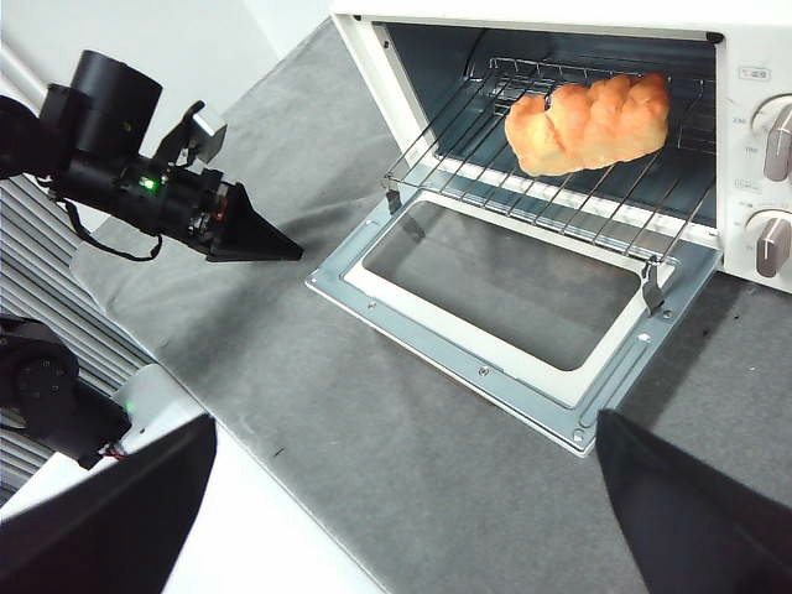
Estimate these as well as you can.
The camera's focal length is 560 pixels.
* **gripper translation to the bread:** 130 mm right, 45 mm up and 275 mm forward
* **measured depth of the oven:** 452 mm
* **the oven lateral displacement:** 109 mm right
